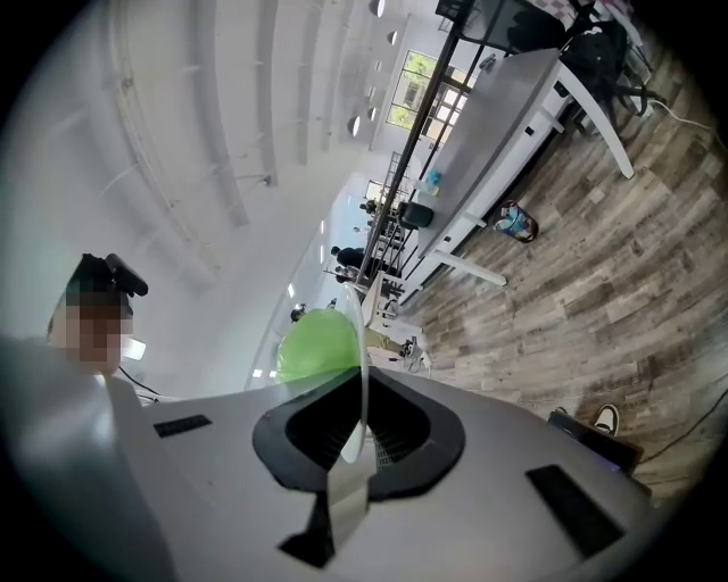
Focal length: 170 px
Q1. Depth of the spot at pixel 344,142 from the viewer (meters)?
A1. 4.82

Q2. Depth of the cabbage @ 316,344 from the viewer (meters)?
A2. 0.11

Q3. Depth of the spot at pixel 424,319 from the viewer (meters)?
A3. 2.15

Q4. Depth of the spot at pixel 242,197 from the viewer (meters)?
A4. 2.55

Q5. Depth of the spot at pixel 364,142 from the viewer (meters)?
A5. 4.99

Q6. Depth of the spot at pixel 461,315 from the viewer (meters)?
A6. 1.44

